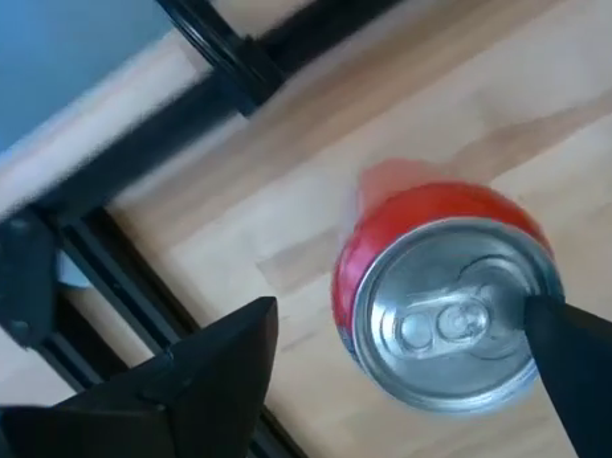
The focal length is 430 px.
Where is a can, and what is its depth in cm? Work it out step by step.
Pixel: (445, 262)
Edge pixels: (405, 402), (480, 186)
Size in the image = √((480 - 405)² + (402 - 186)²) = 229 px
True size ≈ 5.9 cm
Depth = focal length × true size / size in the image = 430 × 5.9 / 229 = 11.1 cm
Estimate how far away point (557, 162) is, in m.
0.213
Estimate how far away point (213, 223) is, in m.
0.225
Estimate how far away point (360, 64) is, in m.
0.199
